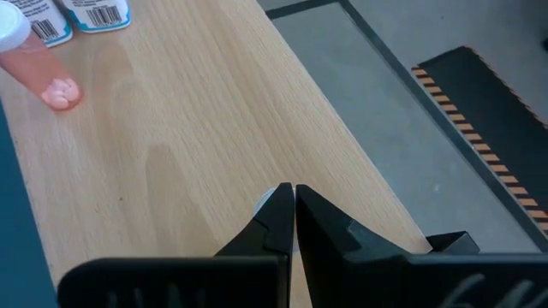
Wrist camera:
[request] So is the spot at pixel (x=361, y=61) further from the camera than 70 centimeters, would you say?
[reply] Yes.
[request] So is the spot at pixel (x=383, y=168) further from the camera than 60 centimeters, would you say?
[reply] Yes.
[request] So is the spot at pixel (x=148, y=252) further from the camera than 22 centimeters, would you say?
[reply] No.
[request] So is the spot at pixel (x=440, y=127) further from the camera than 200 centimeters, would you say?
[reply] No.
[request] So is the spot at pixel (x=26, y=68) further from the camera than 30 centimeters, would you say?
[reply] No.
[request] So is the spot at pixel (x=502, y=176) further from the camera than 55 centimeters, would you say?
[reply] Yes.
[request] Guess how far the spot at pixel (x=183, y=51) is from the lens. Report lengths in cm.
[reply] 21 centimeters.
